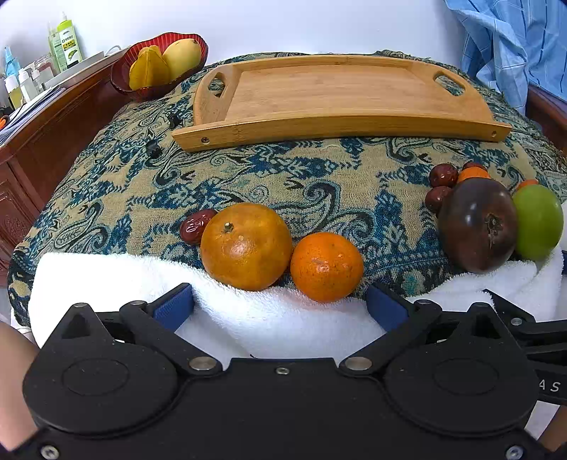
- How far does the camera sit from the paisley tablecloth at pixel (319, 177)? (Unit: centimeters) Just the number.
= 21.2
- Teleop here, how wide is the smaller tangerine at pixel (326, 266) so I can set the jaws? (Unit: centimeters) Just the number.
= 4.1
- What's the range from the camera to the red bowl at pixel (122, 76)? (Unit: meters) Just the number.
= 0.418
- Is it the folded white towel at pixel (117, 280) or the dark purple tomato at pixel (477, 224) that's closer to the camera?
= dark purple tomato
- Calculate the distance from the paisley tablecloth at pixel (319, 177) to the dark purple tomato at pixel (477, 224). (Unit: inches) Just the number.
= 5.0
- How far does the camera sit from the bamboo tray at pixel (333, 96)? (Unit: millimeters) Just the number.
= 293
